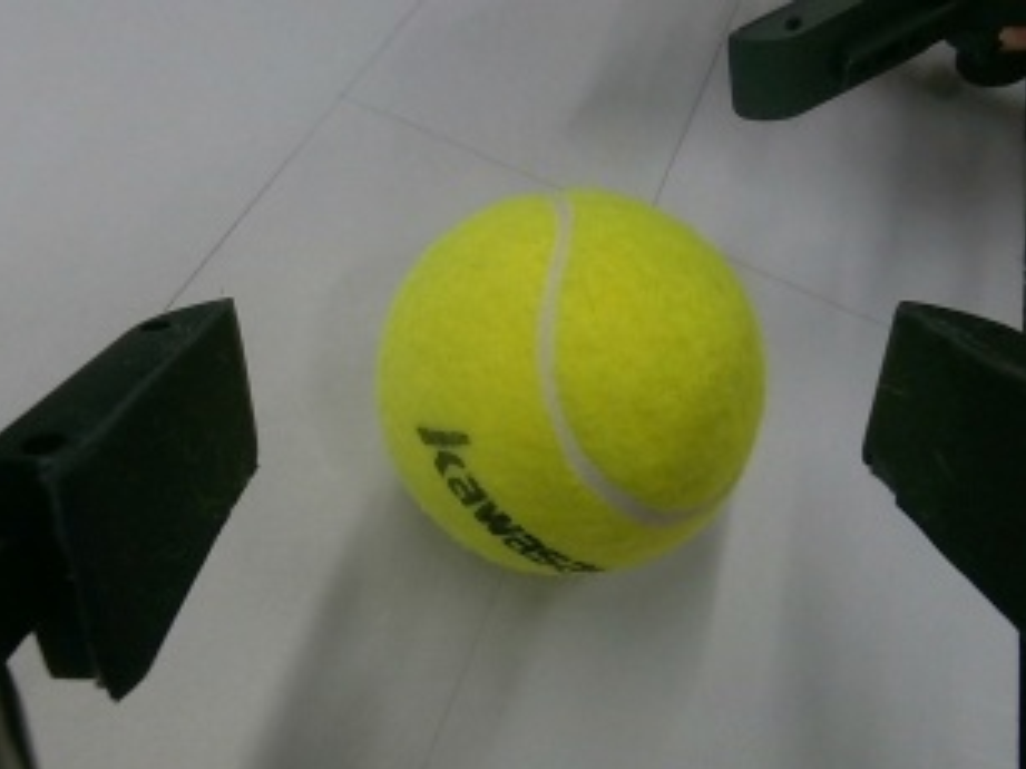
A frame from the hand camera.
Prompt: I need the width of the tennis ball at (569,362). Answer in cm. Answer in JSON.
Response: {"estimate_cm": 6.2}

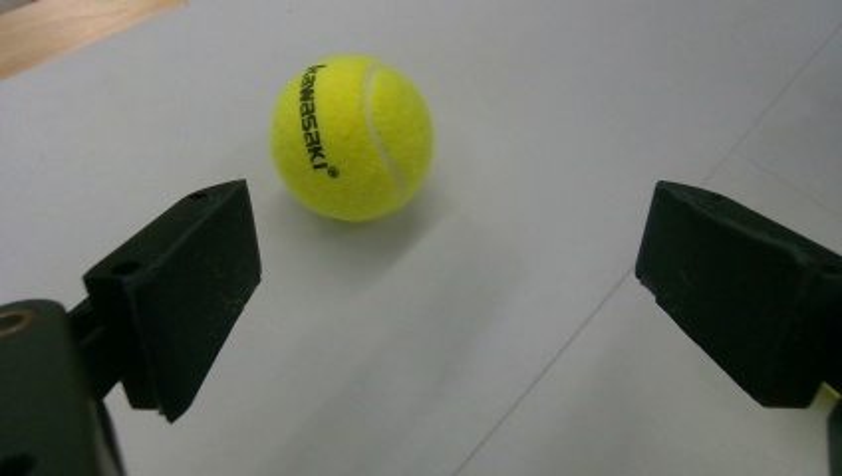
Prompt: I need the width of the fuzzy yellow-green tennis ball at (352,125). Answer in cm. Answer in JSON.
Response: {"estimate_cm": 5.9}

